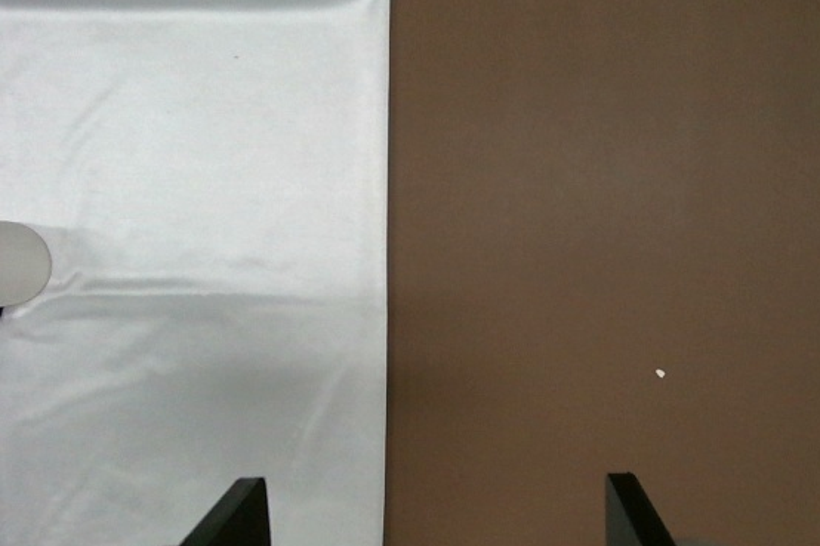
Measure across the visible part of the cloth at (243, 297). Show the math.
True span ≈ 37.3 cm
Edges: (39, 296), (385, 299)
Span in pixels = √((385 − 39)² + (299 − 296)²) = 346 px
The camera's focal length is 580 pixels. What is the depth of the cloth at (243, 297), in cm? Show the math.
Distance from the camera = focal length × true span ÷ span in pixels = 580 × 37.3 ÷ 346 = 62.5 cm
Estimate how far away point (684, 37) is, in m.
0.580
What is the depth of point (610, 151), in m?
0.590
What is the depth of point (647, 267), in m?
0.599
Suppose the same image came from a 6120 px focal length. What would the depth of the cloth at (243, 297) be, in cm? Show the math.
Distance from the camera = focal length × true span ÷ span in pixels = 6120 × 37.3 ÷ 346 = 659.8 cm
